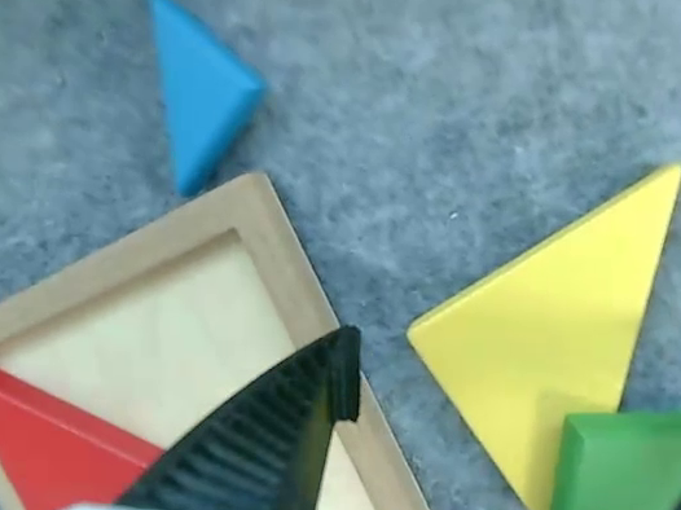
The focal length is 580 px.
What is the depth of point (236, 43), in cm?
14.1
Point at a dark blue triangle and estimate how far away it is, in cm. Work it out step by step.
Pixel: (212, 92)
Endpoints: (163, 94), (263, 81)
Size in the image = sqrt((263 - 163)**2 + (94 - 81)**2) = 101 px
Real size ~ 2.4 cm
Depth = focal length * real size / size in the image = 580 * 2.4 / 101 = 13.8 cm
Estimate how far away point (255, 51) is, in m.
0.141
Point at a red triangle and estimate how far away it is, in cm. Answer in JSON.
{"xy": [62, 457], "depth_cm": 16.2}
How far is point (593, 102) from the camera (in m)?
0.124
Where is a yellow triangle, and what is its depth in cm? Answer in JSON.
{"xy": [531, 347], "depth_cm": 12.8}
